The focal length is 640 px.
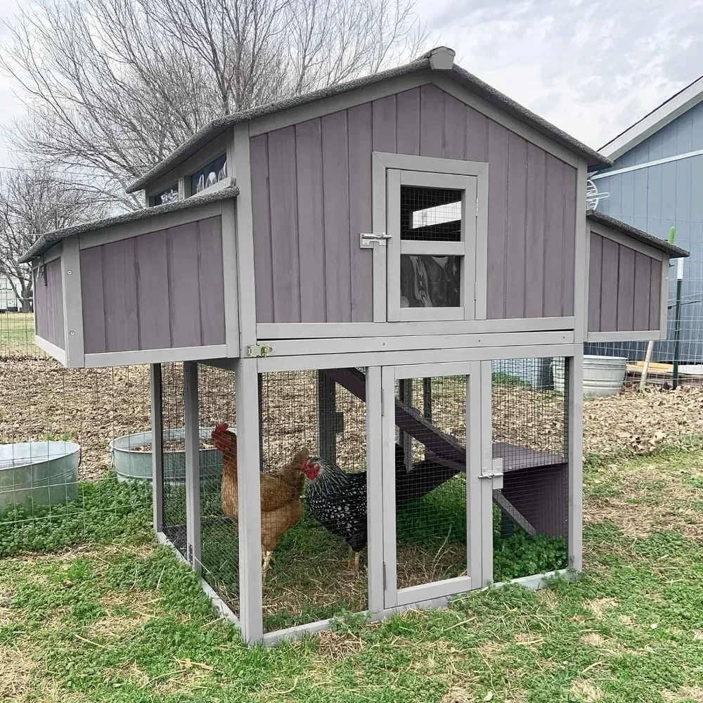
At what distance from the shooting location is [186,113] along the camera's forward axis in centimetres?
955

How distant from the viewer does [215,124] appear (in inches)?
112

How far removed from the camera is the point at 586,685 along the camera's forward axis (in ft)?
9.26

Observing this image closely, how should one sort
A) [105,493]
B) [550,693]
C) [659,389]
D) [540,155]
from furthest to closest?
[659,389] > [105,493] > [540,155] > [550,693]

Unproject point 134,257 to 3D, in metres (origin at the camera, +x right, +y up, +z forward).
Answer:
(-0.93, 0.40, 2.73)

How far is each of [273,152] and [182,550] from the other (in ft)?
9.01

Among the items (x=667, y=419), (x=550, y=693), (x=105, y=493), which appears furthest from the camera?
(x=667, y=419)

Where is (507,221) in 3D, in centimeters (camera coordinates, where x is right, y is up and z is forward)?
(86, 72, 352)

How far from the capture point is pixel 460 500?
4.28 metres

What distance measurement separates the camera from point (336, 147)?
311 cm

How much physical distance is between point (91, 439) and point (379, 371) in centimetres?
516

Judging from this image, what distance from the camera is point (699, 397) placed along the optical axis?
29.1 feet

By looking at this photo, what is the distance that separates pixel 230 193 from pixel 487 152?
1462 millimetres

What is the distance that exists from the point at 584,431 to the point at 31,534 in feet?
19.8

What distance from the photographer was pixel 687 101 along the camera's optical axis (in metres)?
9.99

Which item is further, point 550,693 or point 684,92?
point 684,92

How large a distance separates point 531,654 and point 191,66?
30.1 ft

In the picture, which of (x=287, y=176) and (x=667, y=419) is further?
(x=667, y=419)

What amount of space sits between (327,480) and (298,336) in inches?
49.4

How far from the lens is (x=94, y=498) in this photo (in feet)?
17.1

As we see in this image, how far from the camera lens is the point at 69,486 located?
505cm

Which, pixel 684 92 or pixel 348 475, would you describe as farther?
pixel 684 92

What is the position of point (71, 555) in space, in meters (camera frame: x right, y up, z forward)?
(-1.92, -1.39, 4.35)
